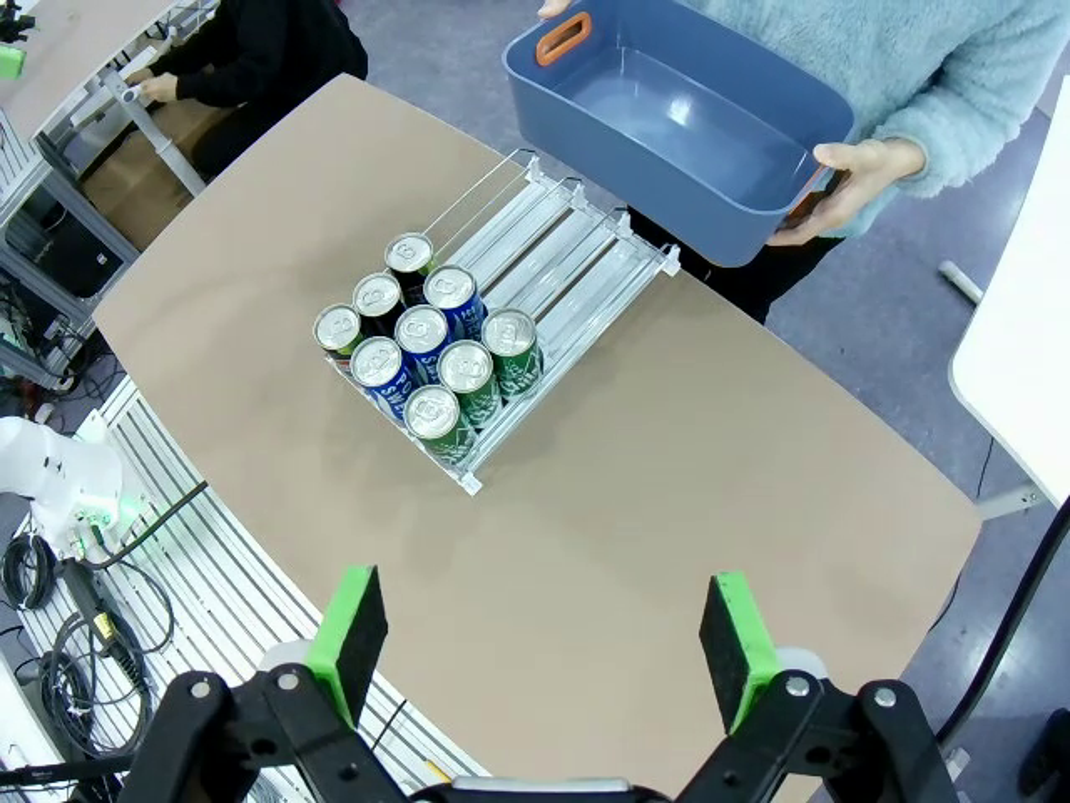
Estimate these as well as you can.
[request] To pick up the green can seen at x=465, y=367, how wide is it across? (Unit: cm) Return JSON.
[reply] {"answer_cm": 4.1}
